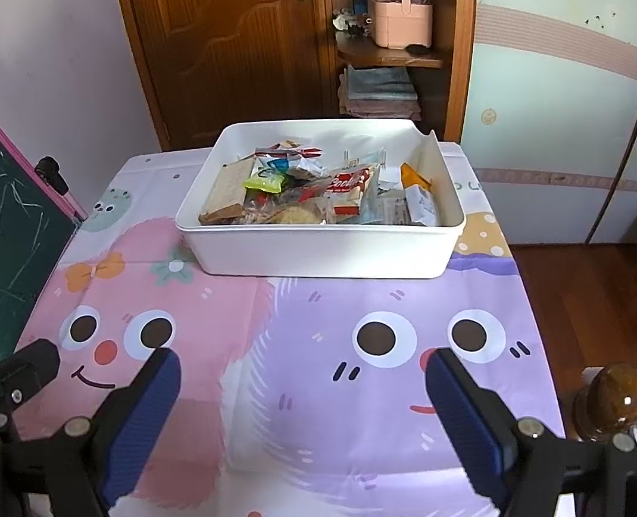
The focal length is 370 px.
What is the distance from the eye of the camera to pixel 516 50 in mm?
779

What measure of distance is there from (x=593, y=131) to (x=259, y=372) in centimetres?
128.0

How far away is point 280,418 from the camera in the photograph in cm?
31.2

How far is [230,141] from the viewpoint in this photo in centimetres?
52.9

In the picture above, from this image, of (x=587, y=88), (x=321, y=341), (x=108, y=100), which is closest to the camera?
(x=321, y=341)

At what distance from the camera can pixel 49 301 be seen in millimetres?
417

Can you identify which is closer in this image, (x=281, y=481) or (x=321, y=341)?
(x=281, y=481)

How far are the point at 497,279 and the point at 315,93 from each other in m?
1.388

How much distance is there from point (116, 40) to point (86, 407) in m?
1.531

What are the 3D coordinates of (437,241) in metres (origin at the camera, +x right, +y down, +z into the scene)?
(0.122, -0.017, 0.359)

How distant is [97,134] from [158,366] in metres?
1.445

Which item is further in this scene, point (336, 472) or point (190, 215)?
point (190, 215)

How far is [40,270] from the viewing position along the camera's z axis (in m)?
0.603

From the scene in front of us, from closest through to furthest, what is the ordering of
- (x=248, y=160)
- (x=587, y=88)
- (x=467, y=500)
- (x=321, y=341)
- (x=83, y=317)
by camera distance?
(x=467, y=500)
(x=321, y=341)
(x=83, y=317)
(x=248, y=160)
(x=587, y=88)

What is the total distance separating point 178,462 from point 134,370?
0.388ft

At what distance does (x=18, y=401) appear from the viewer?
0.090m

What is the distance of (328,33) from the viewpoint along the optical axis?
1320 mm

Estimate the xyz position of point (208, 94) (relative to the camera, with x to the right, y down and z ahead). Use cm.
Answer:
(-51.5, -77.5, 153.7)

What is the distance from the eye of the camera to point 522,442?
0.070 m

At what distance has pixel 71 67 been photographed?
0.950m

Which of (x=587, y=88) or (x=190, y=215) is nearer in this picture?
(x=190, y=215)

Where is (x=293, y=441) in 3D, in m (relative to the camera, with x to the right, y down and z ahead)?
(-0.021, 0.164, 0.296)

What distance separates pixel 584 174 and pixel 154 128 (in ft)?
6.332
